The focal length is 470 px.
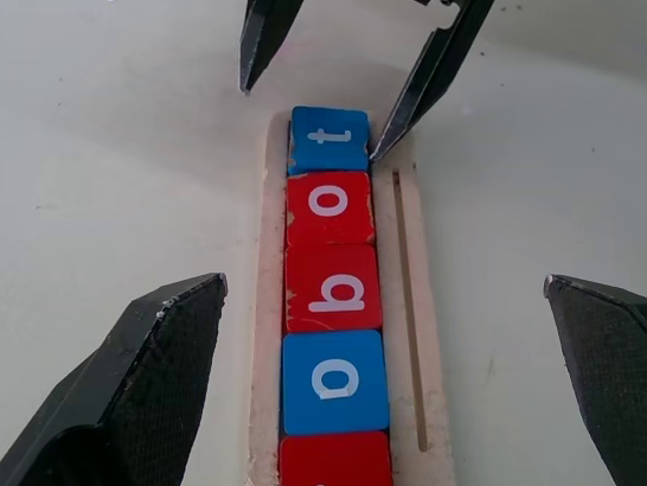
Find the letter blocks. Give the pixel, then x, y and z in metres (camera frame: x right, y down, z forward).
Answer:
[333,286], at (0.003, 0.014, 0.155)

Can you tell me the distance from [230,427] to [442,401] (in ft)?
0.217

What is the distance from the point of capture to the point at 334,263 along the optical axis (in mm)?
159

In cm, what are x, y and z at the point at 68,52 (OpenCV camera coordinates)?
(-11.9, -8.9, 22.4)

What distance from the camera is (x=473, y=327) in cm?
16.0

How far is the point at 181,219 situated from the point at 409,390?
10.4 centimetres

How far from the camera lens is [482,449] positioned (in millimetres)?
141

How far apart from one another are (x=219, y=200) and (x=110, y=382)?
12.8 cm

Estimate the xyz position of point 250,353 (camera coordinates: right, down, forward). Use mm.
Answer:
(-24, 37, 156)

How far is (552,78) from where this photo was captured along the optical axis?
219 mm

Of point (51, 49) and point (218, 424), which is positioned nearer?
point (218, 424)

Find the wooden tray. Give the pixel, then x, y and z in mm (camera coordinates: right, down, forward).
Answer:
[421,360], at (31, 38, 148)

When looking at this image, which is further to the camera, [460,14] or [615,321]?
[460,14]

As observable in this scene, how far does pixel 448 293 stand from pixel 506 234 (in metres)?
0.035

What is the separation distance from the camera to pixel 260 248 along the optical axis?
0.172 metres

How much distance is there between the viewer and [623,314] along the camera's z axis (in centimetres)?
7.2

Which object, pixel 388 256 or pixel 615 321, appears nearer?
pixel 615 321

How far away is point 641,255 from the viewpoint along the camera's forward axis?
0.174m

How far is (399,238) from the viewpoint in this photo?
0.172 meters
